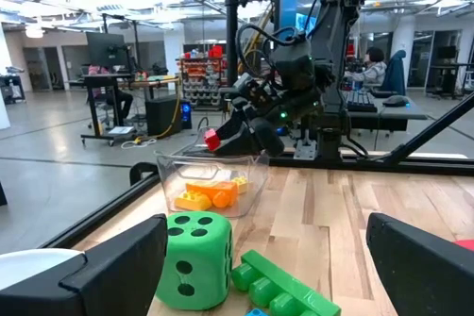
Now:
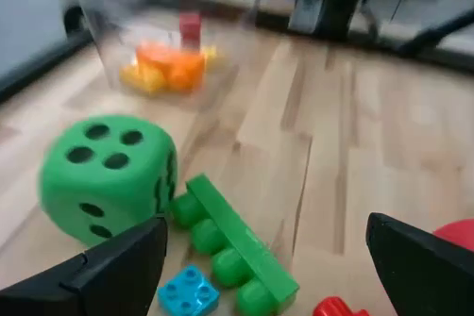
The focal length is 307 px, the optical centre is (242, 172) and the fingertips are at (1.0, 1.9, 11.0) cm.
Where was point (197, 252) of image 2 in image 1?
[256, 306]
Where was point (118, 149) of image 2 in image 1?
[198, 227]
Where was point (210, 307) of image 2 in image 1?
out of view
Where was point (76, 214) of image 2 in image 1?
[171, 274]
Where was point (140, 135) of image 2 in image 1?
[210, 219]
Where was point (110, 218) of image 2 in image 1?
[195, 273]
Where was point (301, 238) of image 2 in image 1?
[336, 291]
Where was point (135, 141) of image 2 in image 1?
[208, 222]
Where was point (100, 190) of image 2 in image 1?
[192, 248]
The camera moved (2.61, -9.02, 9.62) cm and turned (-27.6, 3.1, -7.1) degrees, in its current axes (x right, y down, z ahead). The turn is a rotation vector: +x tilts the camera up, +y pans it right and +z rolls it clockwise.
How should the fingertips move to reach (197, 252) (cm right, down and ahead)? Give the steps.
In image 1: (256, 306)
Lens distortion: small
Without the rotation = (256, 306) rotated by (27.6, -3.1, 7.1) degrees = (232, 150)
Parallax in y = 150 - 252 = -102 px
Pixels from centre = 150 - 172 = -22 px
Depth = (focal length × move down - pixels from centre × move ahead) / parallax = (307 × (-9.02) - (-22) × 9.62) / (-102) = (-2769.14 - (-211.64)) / (-102) = -2557.5 / (-102) = 25.1 cm
Right of the camera = (x - centre x) × depth / focal length = (197 - 242) × 25.1 / 307 = -3.7 cm
Down from the camera = (y - centre y) × depth / focal length = (252 - 172) × 25.1 / 307 = 6.5 cm
From the fingertips = (right, down, depth) - fingertips = (-3.7, 6.5, 25.1) - (1.0, 1.9, 11.0) = (-4.7, 4.6, 14.1) cm
Would closing now pinch that exact spot? no
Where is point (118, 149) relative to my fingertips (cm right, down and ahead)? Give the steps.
In image 1: (198, 227)
Lens distortion: small
Without the rotation = (198, 227) rotated by (27.6, -3.1, 7.1) degrees = (182, 68)
Parallax in y = 68 - 149 = -81 px
Pixels from centre = 68 - 172 = -104 px
Depth = (focal length × move down - pixels from centre × move ahead) / parallax = (307 × (-9.02) - (-104) × 9.62) / (-81) = (-2769.14 - (-1000.48)) / (-81) = -1768.66 / (-81) = 21.8 cm
Right of the camera = (x - centre x) × depth / focal length = (118 - 242) × 21.8 / 307 = -8.8 cm
Down from the camera = (y - centre y) × depth / focal length = (149 - 172) × 21.8 / 307 = -1.6 cm
From the fingertips = (right, down, depth) - fingertips = (-8.8, -1.6, 21.8) - (1.0, 1.9, 11.0) = (-9.8, -3.5, 10.8) cm
Would closing now pinch that exact spot? no
